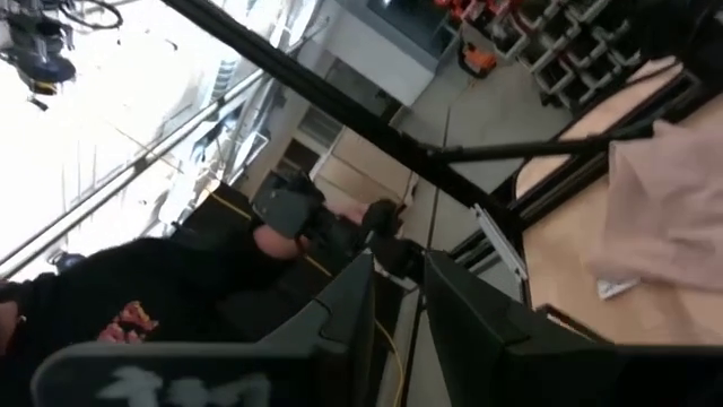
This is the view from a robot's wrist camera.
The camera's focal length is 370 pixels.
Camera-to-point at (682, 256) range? It's 0.38 m away.
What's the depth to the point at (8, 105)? Looks like 2.36 m.
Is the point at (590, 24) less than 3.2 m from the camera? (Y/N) Y
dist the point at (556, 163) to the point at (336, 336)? Just about 0.72 m.
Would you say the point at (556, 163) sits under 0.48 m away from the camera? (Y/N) N
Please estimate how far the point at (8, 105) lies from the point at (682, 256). approx 3.38 m
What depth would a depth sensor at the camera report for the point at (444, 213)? Around 3.09 m.
